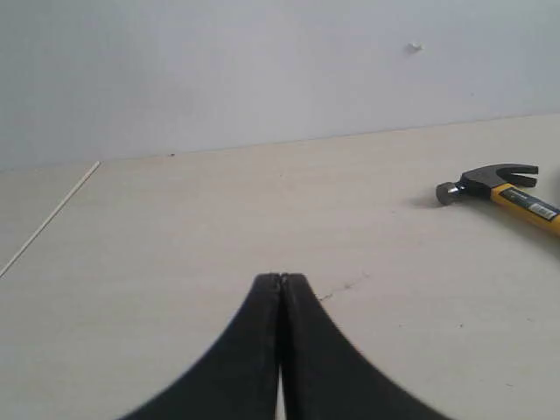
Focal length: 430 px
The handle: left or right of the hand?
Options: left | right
right

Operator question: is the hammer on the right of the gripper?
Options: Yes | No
Yes

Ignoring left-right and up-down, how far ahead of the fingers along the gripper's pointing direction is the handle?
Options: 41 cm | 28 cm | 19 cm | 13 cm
28 cm

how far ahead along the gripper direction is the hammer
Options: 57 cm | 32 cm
32 cm

